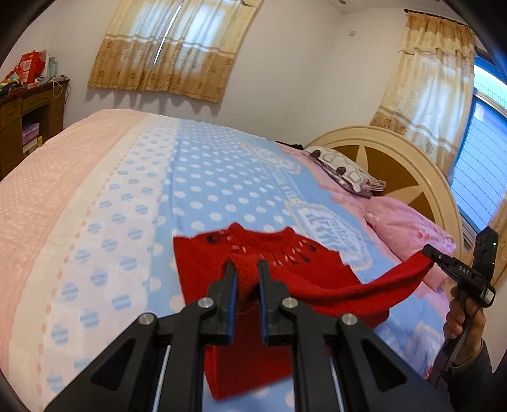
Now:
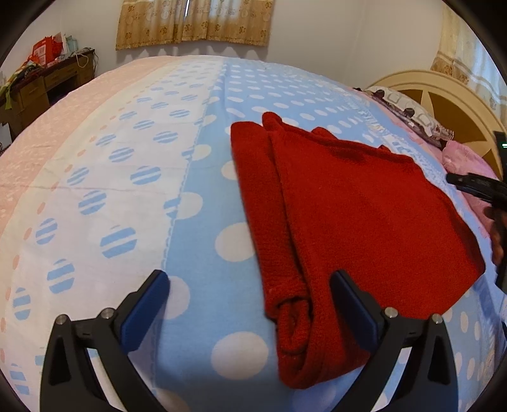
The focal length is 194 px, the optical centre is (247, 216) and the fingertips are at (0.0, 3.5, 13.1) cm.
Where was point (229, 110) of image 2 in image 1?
[175, 210]
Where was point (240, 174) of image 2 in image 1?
[179, 269]
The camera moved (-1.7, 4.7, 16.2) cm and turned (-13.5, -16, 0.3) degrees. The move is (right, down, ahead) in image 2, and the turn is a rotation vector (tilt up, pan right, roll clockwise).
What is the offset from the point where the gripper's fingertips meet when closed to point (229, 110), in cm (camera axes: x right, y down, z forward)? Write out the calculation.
Same point in image 1: (175, 210)
Lens distortion: too large to triangulate
Depth: about 27.1 cm
Right of the camera: about -2.7 cm
Down from the camera: about -16.7 cm
From the fingertips = (right, down, depth) - fingertips = (-2.7, -16.7, 27.1) - (0.0, 3.5, 13.1) = (-2.7, -20.2, 14.0) cm
Between the fingers? no
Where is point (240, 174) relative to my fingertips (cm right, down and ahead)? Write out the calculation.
Same point in image 1: (179, 269)
Lens distortion: too large to triangulate
Depth: about 14.9 cm
Right of the camera = (x - centre x) * depth / focal length = (240 - 247) * 14.9 / 194 = -0.5 cm
Down from the camera = (y - centre y) * depth / focal length = (174 - 216) * 14.9 / 194 = -3.2 cm
From the fingertips = (right, down, depth) - fingertips = (-0.5, -3.2, 14.9) - (0.0, 3.5, 13.1) = (-0.5, -6.7, 1.8) cm
Between the fingers? no
